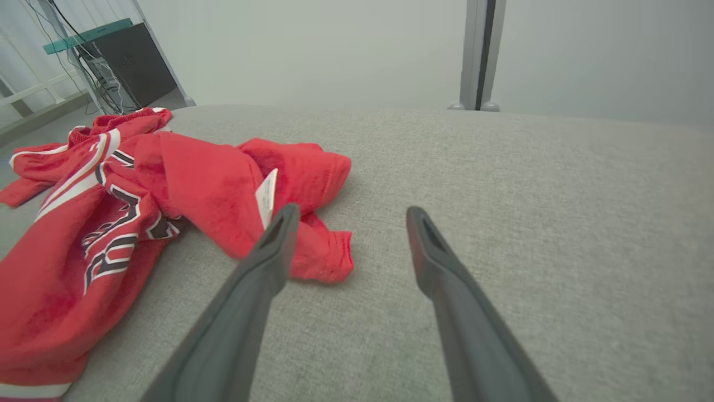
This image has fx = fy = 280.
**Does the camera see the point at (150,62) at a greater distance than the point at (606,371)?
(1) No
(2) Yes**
2

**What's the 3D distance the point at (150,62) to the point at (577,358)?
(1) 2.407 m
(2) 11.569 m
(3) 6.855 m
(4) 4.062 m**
1

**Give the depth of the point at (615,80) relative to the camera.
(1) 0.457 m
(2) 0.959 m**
1

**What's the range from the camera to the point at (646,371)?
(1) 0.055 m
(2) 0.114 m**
2

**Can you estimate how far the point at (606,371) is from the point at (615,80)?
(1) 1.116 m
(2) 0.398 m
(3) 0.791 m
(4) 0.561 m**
4

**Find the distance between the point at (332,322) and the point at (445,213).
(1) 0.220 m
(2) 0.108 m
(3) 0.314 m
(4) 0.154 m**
2

